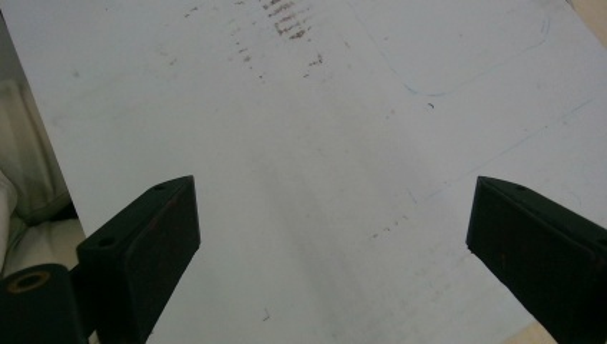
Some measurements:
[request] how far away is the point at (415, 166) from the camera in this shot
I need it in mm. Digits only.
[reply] 273
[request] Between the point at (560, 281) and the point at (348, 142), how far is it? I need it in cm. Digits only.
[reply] 21.6
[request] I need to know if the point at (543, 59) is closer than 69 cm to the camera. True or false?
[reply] true
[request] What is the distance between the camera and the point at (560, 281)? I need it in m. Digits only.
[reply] 0.066
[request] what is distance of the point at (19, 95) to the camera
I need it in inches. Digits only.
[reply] 15.4
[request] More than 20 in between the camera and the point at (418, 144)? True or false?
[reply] false
